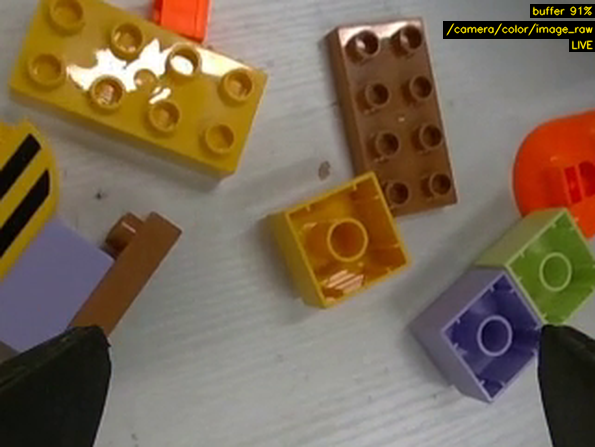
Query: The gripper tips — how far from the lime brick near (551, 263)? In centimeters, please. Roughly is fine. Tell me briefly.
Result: Approximately 13 cm.
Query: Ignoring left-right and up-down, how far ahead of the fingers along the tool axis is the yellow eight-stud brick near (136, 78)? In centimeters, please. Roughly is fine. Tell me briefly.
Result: 8 cm more.
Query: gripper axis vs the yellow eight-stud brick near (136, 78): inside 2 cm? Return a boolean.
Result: False
